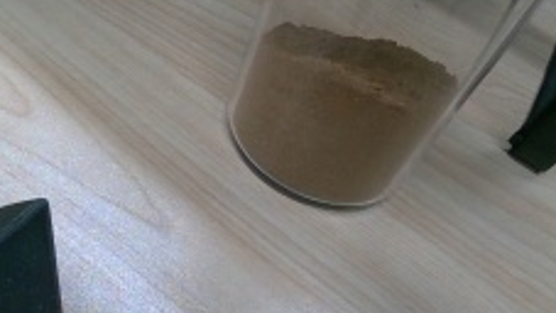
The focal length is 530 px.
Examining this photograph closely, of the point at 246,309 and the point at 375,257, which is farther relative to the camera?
the point at 375,257

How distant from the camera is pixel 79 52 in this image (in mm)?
162

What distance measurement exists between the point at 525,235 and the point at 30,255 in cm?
15.1

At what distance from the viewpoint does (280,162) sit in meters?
0.144

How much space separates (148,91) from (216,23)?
4.9 centimetres

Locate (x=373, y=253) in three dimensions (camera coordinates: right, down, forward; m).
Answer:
(0.026, 0.027, 0.145)

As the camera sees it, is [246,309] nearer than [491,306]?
Yes

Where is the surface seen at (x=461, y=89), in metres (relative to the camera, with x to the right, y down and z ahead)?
(0.044, -0.016, 0.129)

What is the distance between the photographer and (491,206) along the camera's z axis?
0.175 meters

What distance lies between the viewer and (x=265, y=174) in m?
0.149

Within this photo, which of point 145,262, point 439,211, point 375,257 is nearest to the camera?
point 145,262

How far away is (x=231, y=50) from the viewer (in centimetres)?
18.7

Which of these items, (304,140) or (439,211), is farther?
(439,211)

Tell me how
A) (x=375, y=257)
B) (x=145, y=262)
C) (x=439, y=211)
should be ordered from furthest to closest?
(x=439, y=211), (x=375, y=257), (x=145, y=262)

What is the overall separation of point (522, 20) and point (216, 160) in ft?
0.272

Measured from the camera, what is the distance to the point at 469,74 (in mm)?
125

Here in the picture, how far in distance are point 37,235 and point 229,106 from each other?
0.094 meters

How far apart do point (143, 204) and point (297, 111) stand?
0.045 meters

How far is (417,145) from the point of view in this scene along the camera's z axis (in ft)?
0.464

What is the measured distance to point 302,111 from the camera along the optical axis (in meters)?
0.133

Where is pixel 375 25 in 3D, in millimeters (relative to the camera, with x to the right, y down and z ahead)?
(21, -28, 114)

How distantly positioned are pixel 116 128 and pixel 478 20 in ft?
0.311

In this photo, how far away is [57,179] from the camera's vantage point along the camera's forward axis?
0.421 ft
